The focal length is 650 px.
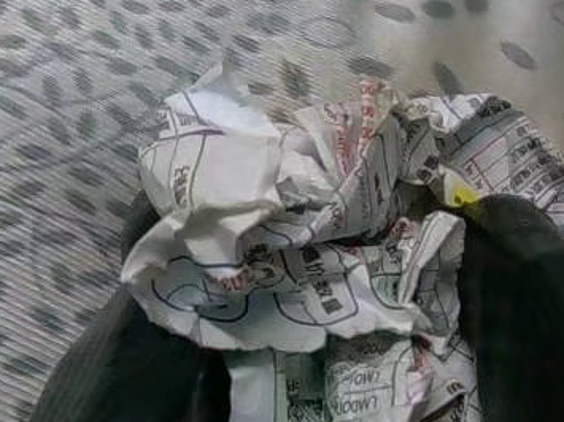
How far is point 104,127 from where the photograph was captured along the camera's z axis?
0.312ft

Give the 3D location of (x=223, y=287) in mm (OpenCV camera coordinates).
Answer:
(-7, 9, 74)

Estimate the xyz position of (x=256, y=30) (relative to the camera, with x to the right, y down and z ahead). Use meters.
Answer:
(-0.004, -0.032, 0.113)

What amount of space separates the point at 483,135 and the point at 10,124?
0.074 meters

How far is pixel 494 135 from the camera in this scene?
0.104m

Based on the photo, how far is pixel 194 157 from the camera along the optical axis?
8.1 centimetres

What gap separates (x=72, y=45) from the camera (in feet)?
0.342

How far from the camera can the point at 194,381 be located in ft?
0.223

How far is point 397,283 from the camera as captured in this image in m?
0.084

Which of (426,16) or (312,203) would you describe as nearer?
(312,203)

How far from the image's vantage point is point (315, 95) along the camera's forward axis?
0.338 feet

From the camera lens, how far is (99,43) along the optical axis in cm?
10.5

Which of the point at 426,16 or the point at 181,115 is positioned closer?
the point at 181,115

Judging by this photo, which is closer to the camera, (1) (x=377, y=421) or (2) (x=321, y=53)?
(1) (x=377, y=421)

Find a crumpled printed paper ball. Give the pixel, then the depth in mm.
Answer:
(285, 222), 76 mm

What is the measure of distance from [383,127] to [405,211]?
0.62 inches

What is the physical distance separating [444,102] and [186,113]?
0.136 ft

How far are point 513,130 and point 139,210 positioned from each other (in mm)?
62
